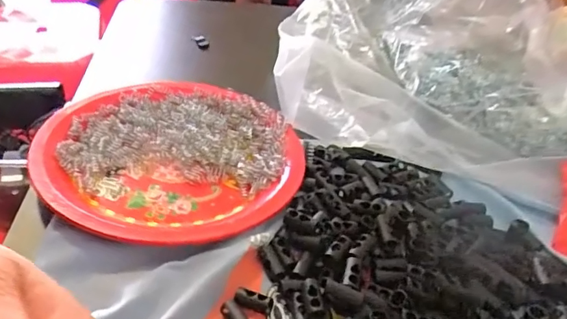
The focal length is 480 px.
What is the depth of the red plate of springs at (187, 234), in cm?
31.0
